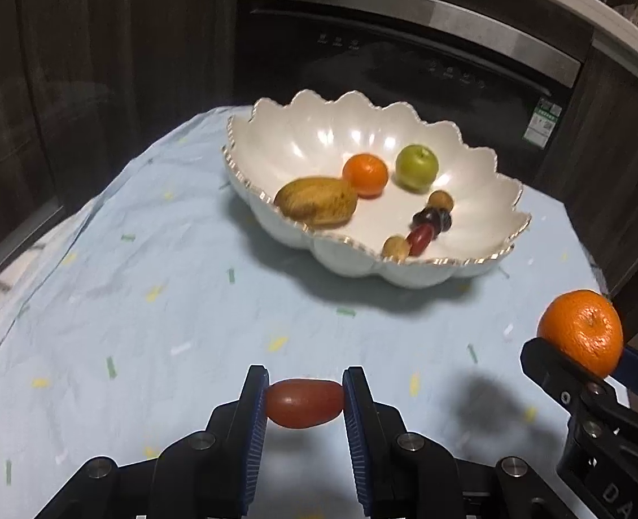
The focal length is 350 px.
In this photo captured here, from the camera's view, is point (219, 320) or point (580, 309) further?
point (219, 320)

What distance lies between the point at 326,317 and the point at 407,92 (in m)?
0.45

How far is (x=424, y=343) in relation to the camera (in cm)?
23.8

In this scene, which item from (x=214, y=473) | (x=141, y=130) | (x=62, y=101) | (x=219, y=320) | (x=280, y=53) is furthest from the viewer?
(x=280, y=53)

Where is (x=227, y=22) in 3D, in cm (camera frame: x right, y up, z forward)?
(-16.4, 44.9, 52.5)

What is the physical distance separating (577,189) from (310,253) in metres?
0.53

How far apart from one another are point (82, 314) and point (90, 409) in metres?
0.07

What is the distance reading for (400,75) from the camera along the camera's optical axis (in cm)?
50.9

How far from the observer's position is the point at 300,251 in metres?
0.28

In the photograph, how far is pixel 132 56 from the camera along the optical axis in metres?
0.40

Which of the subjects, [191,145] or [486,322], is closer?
[486,322]

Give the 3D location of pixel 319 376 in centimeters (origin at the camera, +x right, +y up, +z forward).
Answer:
(0.0, -7.3, 20.8)

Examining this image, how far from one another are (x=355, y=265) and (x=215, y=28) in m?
0.59

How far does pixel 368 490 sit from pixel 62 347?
22.3 cm

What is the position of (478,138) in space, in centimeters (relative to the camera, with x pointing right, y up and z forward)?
(27.3, 21.2, 52.8)

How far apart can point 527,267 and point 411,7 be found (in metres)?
0.42

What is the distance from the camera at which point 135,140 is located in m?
0.49

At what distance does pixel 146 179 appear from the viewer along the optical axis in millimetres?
319

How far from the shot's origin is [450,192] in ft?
1.20

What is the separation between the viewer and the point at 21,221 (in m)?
0.32

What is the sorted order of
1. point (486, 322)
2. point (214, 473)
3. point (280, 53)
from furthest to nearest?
point (280, 53) > point (486, 322) > point (214, 473)

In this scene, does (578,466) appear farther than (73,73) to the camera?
No

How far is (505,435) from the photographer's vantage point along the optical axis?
0.19 metres
